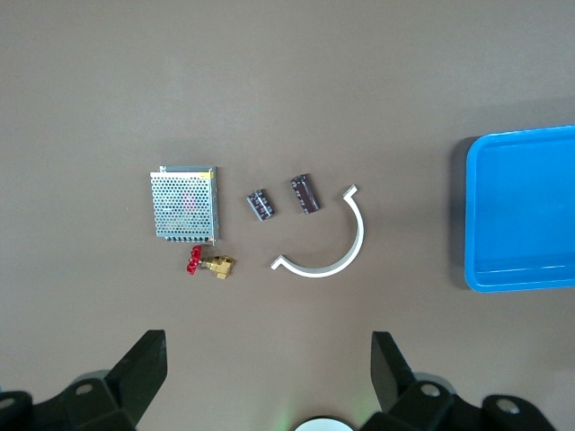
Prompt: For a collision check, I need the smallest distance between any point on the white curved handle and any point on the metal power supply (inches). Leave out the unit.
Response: 4.1

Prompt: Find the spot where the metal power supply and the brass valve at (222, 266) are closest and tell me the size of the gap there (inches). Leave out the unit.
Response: 1.4

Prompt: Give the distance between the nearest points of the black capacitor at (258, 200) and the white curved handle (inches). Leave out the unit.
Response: 2.6

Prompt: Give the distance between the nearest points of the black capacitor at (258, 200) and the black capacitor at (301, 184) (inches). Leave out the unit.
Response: 1.7

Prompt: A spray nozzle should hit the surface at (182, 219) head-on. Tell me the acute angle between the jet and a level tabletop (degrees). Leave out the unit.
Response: 88

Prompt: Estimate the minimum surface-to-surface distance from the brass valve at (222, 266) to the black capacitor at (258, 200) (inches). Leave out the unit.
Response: 3.7

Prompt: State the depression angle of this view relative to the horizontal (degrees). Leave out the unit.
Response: 76

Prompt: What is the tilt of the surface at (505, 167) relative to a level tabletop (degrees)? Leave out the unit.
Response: 0

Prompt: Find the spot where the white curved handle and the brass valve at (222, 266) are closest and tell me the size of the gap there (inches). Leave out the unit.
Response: 2.7

